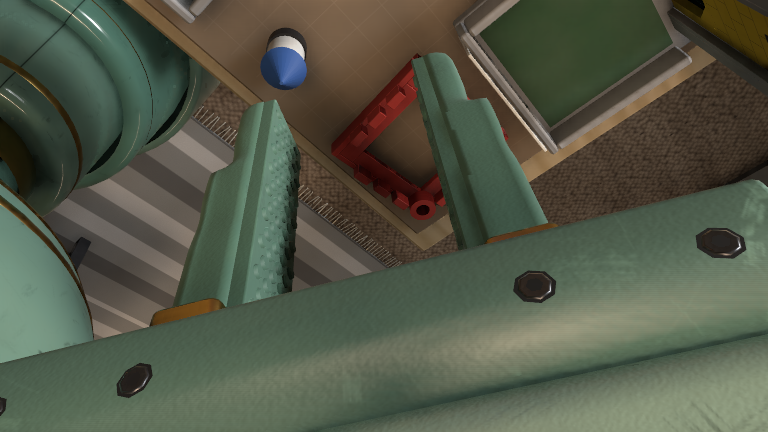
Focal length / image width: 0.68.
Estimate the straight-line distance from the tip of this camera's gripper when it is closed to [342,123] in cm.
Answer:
21.4

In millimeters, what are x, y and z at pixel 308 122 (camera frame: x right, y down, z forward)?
(-52, -64, 358)

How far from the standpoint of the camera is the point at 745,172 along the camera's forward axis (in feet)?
4.848

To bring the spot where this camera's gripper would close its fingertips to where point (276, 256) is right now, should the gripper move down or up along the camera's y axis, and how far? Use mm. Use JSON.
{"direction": "down", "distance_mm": 39}

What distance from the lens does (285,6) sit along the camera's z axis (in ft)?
1.009

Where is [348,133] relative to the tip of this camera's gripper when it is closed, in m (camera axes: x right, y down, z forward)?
(-0.015, -0.025, 0.205)

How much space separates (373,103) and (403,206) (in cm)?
7.9

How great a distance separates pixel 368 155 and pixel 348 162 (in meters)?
0.015

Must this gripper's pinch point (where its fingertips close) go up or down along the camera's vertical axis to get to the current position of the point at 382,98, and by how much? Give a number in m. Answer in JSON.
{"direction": "up", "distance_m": 0.045}

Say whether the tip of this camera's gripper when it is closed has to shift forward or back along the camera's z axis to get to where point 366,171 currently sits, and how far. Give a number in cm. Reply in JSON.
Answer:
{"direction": "forward", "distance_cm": 21.8}

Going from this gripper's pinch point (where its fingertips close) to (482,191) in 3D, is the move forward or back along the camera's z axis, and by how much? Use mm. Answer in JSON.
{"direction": "back", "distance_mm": 56}

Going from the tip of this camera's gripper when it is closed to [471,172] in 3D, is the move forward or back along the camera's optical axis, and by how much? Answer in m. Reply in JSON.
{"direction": "back", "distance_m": 0.052}

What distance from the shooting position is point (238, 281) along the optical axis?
0.308 feet

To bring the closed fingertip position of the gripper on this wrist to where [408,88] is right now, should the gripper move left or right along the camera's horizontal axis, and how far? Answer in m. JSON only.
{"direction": "right", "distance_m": 0.024}

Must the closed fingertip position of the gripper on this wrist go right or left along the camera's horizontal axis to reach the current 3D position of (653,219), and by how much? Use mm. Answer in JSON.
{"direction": "right", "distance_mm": 41}

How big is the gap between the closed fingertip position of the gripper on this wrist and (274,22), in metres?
0.193

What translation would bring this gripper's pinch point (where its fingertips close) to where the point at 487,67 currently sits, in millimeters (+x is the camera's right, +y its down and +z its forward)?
(70, -57, 160)

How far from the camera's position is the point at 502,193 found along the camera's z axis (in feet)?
0.300

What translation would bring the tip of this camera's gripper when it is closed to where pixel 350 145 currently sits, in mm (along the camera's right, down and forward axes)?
(-14, -18, 207)

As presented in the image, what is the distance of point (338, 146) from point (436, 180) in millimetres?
76
